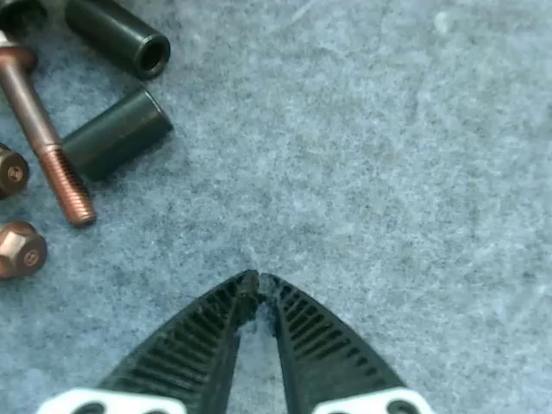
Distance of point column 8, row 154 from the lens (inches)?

~5.2 inches.

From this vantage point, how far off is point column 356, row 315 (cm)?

~13.5 centimeters.

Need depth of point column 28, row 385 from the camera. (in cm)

~13.1 centimeters.

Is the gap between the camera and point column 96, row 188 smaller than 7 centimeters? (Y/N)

N.

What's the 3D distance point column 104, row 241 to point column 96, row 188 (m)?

~0.020 meters.

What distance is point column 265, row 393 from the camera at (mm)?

~130 millimeters.

